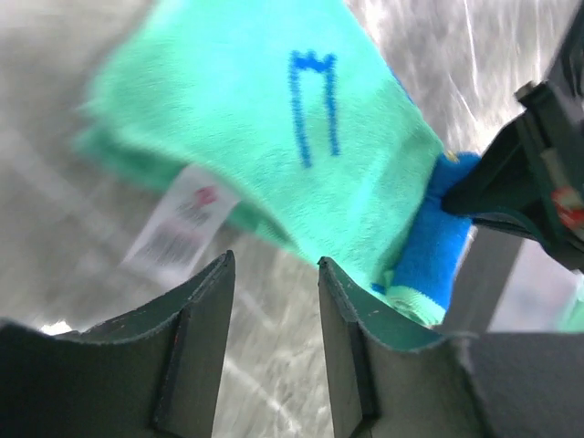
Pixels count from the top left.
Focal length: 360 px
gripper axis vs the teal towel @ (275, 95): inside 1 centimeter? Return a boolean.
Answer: false
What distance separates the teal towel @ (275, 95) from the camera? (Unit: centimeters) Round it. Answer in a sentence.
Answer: The distance from the camera to the teal towel @ (275, 95) is 17 centimeters.
